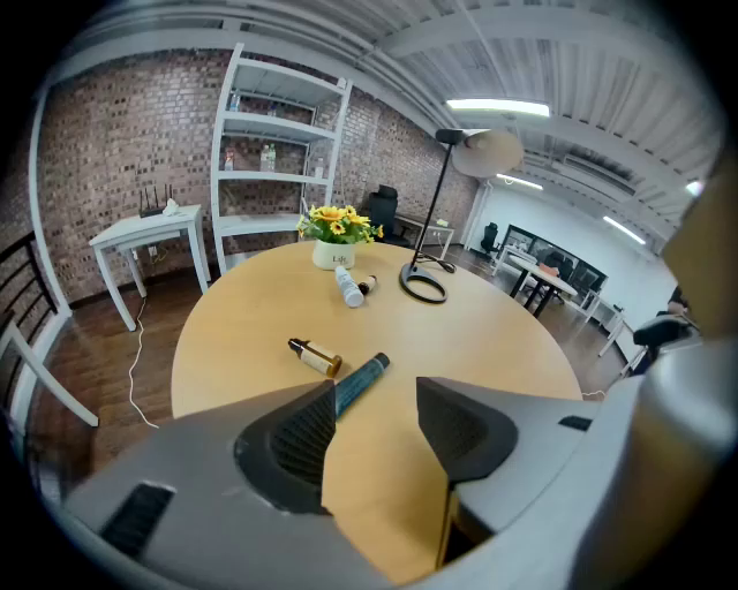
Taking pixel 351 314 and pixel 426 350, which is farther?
pixel 351 314

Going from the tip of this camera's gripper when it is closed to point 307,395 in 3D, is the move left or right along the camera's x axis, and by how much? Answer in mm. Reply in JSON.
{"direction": "left", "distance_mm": 39}

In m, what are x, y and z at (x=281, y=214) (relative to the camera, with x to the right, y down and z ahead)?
(-1.022, -0.837, 1.731)

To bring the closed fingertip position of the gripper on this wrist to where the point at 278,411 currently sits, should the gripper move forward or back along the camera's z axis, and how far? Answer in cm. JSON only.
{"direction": "back", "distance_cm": 5.6}

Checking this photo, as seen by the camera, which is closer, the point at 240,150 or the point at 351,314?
the point at 351,314

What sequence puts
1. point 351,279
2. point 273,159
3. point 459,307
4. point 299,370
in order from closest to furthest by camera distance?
point 299,370 < point 351,279 < point 459,307 < point 273,159

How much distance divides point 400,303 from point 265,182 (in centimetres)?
203.0

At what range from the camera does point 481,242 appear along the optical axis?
4911mm

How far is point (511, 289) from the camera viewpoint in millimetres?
3137

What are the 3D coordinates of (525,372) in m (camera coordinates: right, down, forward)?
(0.321, 0.177, 0.276)

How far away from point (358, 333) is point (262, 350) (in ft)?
0.52

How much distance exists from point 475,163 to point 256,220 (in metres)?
1.73

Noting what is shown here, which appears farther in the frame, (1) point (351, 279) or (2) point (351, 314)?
(1) point (351, 279)

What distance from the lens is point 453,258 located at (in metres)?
4.07

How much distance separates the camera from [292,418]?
0.179 feet

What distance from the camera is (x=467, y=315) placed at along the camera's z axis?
0.43 metres

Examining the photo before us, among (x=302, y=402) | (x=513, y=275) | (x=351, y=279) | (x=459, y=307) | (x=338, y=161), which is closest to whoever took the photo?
(x=302, y=402)

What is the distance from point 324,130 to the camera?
111.7 centimetres

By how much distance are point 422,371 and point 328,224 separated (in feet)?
1.33

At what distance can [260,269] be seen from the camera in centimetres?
41.6

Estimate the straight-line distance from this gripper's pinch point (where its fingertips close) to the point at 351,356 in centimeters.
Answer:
16.1

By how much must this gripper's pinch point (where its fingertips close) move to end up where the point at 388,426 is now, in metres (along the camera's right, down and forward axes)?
(0.010, 0.112, 0.066)

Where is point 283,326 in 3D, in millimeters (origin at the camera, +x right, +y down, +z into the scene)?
(-155, 64, 277)

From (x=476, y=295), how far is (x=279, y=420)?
64.2 centimetres

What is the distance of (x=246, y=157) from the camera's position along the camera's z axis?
4.087 ft

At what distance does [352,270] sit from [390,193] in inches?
87.82

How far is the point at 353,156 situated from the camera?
199.5 centimetres
